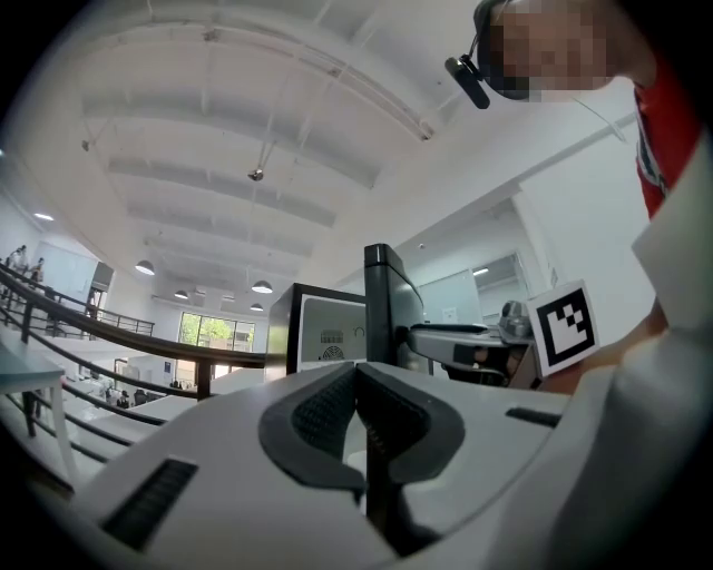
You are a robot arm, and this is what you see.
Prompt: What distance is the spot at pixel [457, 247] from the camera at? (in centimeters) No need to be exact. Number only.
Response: 311

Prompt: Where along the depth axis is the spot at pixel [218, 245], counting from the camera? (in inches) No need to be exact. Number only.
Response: 145

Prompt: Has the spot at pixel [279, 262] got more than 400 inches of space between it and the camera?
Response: no

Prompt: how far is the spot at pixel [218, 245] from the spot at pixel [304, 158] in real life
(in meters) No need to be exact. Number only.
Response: 3.44

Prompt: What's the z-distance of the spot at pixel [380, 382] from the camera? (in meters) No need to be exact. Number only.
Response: 0.08

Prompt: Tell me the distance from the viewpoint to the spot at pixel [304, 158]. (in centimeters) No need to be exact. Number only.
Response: 203

